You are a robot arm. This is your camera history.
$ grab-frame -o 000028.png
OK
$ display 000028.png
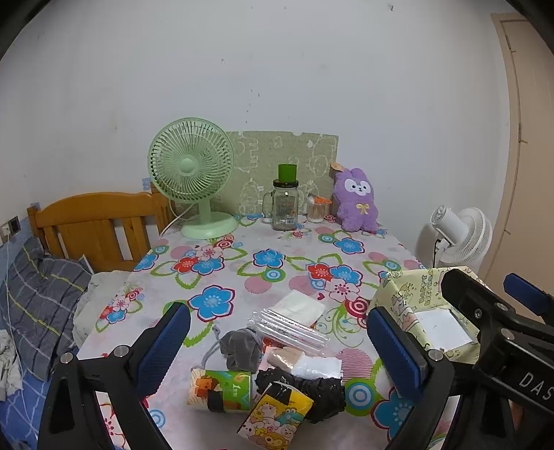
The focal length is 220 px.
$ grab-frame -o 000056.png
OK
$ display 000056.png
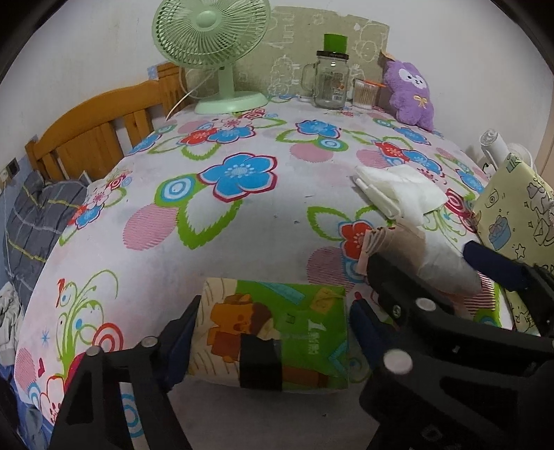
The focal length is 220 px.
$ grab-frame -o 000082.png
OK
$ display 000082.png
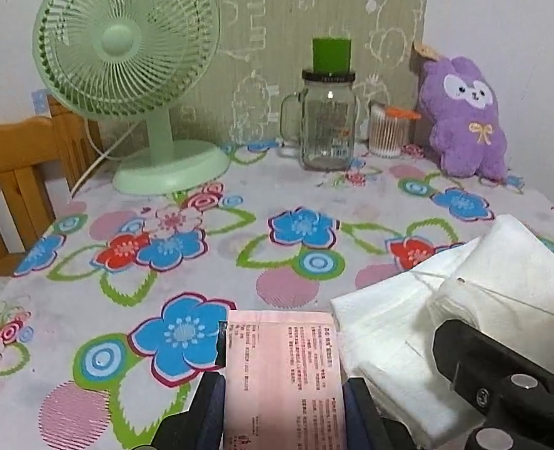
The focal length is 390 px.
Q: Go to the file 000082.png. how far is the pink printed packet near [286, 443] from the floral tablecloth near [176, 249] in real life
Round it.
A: around 12 inches
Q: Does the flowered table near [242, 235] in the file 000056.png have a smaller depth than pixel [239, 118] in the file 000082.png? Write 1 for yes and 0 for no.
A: 1
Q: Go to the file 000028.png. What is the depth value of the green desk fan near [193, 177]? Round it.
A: around 19 inches
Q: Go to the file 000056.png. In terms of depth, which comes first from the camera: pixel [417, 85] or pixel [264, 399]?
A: pixel [264, 399]
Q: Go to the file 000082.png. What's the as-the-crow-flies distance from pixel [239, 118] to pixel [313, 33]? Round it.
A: around 7 inches
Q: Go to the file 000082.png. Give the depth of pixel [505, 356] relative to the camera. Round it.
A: around 3 inches
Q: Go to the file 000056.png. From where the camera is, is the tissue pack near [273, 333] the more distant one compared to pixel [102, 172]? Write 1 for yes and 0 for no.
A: 0
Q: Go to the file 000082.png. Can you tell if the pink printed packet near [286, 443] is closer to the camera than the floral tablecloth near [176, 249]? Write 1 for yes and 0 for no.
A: 1
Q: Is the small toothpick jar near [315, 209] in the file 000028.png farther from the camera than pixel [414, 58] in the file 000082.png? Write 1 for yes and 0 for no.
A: 1
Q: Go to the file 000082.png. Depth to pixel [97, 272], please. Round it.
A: around 14 inches
